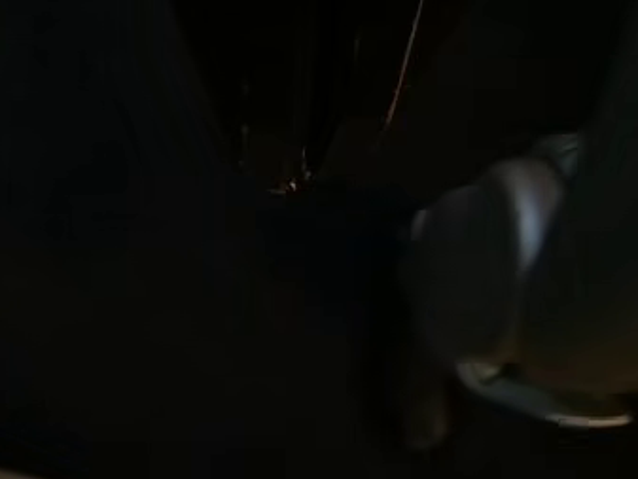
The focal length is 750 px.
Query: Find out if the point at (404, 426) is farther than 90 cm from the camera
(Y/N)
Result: N
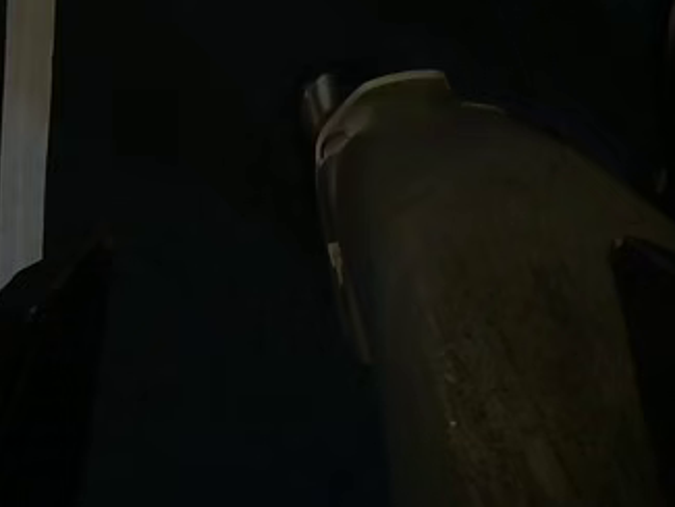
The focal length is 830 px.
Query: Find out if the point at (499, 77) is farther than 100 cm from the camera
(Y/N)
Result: N
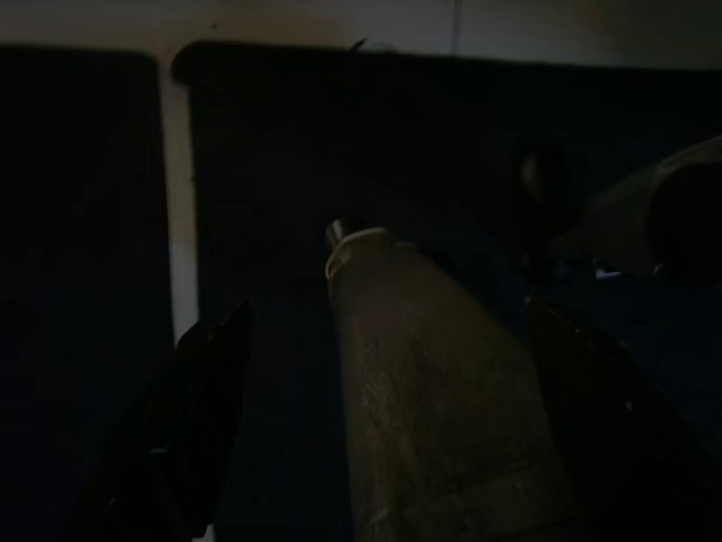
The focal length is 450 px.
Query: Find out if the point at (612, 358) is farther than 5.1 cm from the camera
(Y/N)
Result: Y
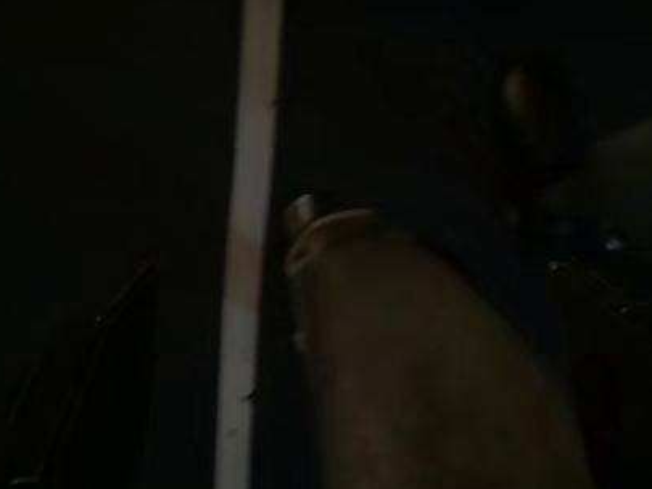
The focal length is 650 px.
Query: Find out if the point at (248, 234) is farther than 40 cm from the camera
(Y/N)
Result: Y
